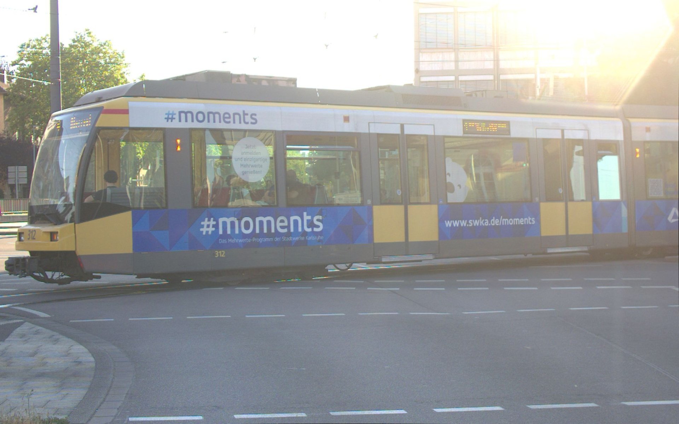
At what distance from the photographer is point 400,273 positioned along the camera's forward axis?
73.5 feet

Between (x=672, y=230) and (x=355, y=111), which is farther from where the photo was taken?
(x=672, y=230)

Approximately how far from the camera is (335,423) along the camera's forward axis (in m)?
8.04

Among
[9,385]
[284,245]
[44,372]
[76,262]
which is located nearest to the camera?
[9,385]

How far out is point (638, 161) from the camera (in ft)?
83.5

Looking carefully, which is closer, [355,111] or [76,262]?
[76,262]

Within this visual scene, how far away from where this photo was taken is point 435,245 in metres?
21.9

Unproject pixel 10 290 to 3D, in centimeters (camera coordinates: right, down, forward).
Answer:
(-525, 132, 1949)

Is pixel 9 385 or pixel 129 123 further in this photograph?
pixel 129 123

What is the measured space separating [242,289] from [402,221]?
3.85 m

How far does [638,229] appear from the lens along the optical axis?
25.4 m

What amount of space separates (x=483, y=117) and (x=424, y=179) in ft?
6.43

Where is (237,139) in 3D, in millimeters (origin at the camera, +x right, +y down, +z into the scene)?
(-1597, -1085, 19299)

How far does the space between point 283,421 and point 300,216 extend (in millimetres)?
11969

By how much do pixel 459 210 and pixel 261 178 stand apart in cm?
448

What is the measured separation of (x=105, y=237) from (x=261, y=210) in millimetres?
2691

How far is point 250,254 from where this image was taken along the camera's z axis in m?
19.5

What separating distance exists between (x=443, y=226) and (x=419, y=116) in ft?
6.66

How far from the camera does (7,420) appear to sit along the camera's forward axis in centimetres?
720

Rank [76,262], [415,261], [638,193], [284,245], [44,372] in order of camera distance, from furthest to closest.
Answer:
[638,193]
[415,261]
[284,245]
[76,262]
[44,372]

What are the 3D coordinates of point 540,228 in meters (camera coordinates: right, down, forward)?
(3.96, 0.39, 23.55)

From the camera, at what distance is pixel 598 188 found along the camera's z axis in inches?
970

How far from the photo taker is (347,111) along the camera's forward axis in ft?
68.3
